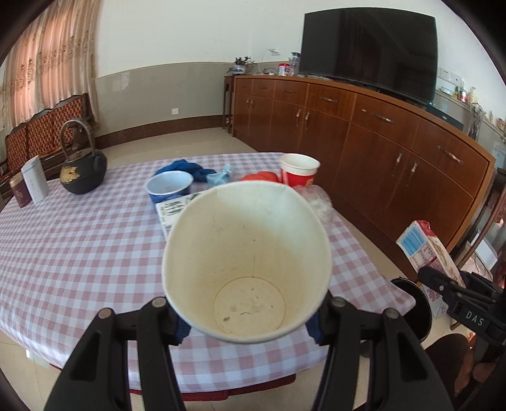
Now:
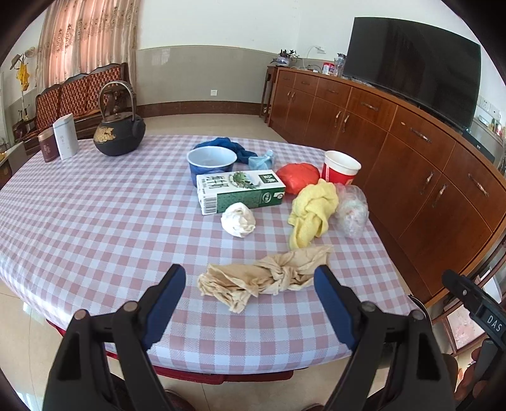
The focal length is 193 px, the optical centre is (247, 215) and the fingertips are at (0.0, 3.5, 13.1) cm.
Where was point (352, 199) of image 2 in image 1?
[313, 199]
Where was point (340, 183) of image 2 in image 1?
[300, 185]
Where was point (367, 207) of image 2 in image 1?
[330, 204]
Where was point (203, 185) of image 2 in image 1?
[162, 213]
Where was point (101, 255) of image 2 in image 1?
[82, 295]
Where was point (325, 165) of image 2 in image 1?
[282, 170]
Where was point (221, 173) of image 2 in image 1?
[179, 197]
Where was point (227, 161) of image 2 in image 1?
[184, 184]
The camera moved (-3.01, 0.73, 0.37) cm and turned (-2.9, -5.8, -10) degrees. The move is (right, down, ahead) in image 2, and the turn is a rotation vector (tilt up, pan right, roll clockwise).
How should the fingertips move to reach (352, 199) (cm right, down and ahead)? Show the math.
Same point in image 1: (313, 199)
Lens distortion: too large to triangulate
Depth by eye ≈ 27.2 cm
Right of the camera ≈ 16.5 cm
Down from the camera ≈ -2.5 cm
Offset = (right, down, depth) - fingertips = (16.5, -2.5, 27.2) - (0.0, 3.5, 13.1) = (16.5, -6.0, 14.1) cm
Would the fingertips close on that exact spot? no
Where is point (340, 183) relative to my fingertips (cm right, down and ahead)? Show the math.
Same point in image 1: (300, 185)
Lens distortion: too large to triangulate
Depth by eye ≈ 30.7 cm
Right of the camera ≈ 16.4 cm
Down from the camera ≈ -5.6 cm
Offset = (right, down, depth) - fingertips = (16.4, -5.6, 30.7) - (0.0, 3.5, 13.1) = (16.4, -9.1, 17.6) cm
Would the fingertips close on that exact spot? no
